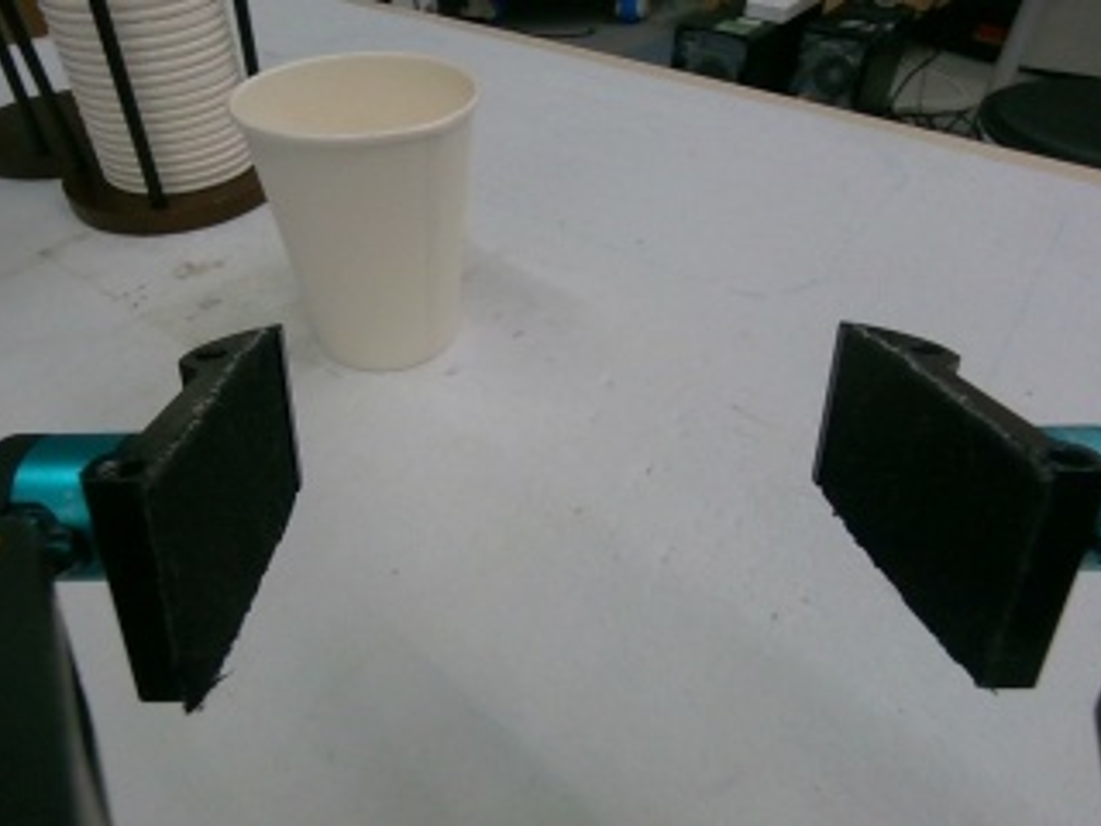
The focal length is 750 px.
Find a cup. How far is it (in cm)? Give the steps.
Location: (373, 108)
Edges: (354, 56), (354, 366)
Size in the image = 366 - 56 = 310 px
True size ~ 10.5 cm
Depth = focal length * true size / size in the image = 750 * 10.5 / 310 = 25.4 cm
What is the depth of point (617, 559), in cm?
20.8
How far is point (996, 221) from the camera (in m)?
0.344
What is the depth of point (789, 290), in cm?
30.5
